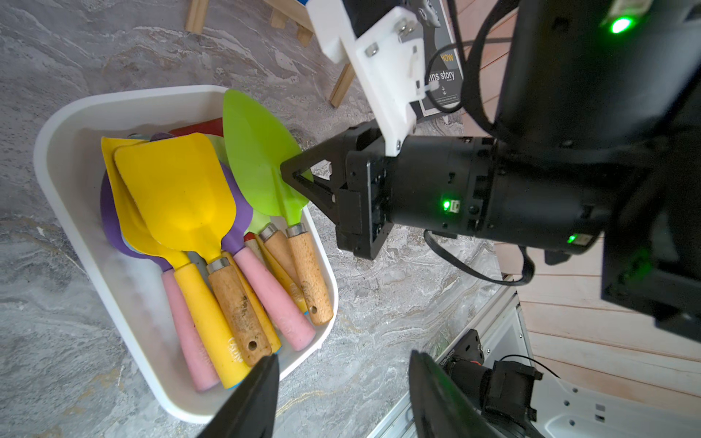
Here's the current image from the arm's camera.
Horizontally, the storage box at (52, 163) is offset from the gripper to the left.
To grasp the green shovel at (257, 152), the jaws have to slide left.
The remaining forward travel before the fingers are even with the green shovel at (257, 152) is 13.1 cm.
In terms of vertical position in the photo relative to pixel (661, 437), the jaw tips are further up.
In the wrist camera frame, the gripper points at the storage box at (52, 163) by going up.
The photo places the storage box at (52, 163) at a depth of 15.7 cm.
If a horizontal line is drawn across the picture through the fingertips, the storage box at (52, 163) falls above it.
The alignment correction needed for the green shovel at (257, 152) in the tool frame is 6.7 cm left and 4.8 cm up.
